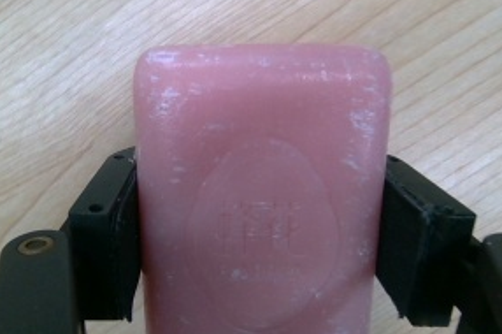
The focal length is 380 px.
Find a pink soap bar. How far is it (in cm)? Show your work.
Pixel: (262, 116)
Edges: (141, 212), (378, 212)
Apparent size = 378 − 141 = 237 px
Real size ≈ 5.0 cm
Distance = focal length × real size ÷ apparent size = 380 × 5.0 ÷ 237 = 8.0 cm
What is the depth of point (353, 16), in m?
0.111
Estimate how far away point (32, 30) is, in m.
0.107
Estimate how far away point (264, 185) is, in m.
0.075
